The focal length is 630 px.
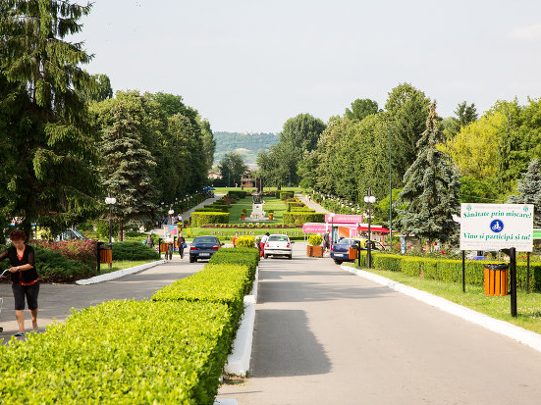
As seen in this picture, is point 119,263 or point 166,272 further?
point 119,263

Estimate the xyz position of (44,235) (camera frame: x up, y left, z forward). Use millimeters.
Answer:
(-1362, 9212, 25374)

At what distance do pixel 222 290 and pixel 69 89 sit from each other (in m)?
15.8

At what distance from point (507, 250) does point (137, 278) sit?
14.6 m

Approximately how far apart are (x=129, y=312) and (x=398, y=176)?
64.5 metres

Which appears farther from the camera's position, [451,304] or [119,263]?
[119,263]

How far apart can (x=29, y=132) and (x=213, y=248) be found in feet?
47.5

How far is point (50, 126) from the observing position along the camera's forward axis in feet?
72.0

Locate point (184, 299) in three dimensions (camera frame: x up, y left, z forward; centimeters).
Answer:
(-146, 130, 936)

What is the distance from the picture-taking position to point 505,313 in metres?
13.4

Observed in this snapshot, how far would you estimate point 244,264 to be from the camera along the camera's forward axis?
702 inches

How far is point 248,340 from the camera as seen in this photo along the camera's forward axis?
366 inches

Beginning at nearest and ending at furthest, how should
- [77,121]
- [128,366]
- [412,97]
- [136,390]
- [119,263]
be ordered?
[136,390] → [128,366] → [77,121] → [119,263] → [412,97]

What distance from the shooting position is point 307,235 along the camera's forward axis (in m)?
64.0

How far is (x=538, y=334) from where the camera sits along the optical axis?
10.7 meters

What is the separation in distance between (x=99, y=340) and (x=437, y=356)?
18.8ft

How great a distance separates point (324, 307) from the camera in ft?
50.9

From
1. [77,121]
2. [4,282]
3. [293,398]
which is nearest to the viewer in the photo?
[293,398]

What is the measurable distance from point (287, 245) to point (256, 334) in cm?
2882

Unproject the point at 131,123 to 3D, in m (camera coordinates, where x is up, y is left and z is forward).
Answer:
(7.33, 12.86, 57.49)

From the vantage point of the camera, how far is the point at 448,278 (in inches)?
878

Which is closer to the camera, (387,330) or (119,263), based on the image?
(387,330)

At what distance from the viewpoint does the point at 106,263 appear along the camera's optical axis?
28153 millimetres
